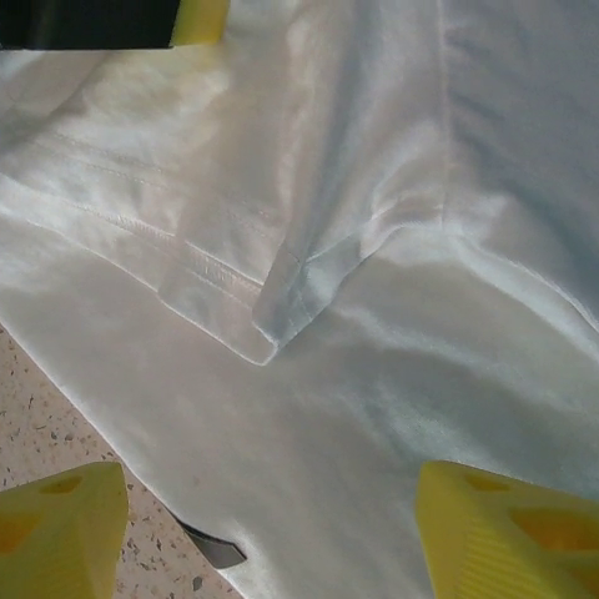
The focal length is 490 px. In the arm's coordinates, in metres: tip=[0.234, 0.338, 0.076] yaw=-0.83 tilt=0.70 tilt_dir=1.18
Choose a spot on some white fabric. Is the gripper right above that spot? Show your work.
White fabric: at (467, 144)
Spot straight below the gripper: (337, 446)
Error right in the image ≈ 0.044 m
Error up in the image ≈ 0.088 m
Image right, in the arm's axes = (cos(yaw), sin(yaw)) = (cos(-0.83), sin(-0.83)) = (0.675, -0.738)
Image up, in the arm's axes = (-sin(yaw), cos(yaw)) = (0.738, 0.675)
Move = error right · image right + error up · image up = 0.044 · (0.675, -0.738) + 0.088 · (0.738, 0.675) = (0.095, 0.027) m
New position = tip + move = (0.234, 0.338) + (0.095, 0.027) = (0.329, 0.365) m
Length of the move = √(0.095² + 0.027²) = 0.099 m
Lined up (within 0.02 m)? 0.099 ≥ 0.02, so no
